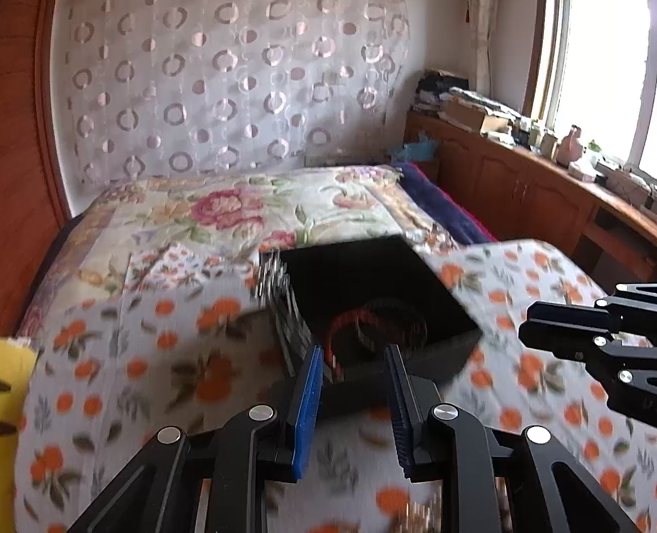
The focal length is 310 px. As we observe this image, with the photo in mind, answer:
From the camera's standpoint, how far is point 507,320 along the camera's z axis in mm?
267

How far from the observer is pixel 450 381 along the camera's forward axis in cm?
21.1

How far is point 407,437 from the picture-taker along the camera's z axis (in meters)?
0.070

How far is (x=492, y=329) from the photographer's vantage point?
25.7 cm

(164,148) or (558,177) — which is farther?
(164,148)

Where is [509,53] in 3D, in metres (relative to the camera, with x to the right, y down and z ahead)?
(1.156, -1.451, 1.418)

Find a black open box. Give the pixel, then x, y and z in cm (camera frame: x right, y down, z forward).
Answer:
(380, 283), at (4.8, 1.5, 28.0)

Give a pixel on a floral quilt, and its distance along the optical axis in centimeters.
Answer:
(235, 208), 103.3 centimeters

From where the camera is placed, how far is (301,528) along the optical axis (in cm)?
12.8

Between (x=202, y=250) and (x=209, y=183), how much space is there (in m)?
0.508

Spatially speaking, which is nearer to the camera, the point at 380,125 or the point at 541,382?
the point at 541,382

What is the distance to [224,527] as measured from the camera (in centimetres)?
4.0

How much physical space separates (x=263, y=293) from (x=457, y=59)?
250.2cm

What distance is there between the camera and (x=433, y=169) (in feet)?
5.993

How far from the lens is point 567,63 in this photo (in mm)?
1152

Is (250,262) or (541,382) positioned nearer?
(541,382)

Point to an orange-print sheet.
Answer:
[155,368]

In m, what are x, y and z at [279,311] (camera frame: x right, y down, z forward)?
(-0.032, 0.029, 0.194)

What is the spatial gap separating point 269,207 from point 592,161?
1.576m

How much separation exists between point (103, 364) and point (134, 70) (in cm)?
196.0

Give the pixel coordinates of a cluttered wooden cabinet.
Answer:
(530, 173)
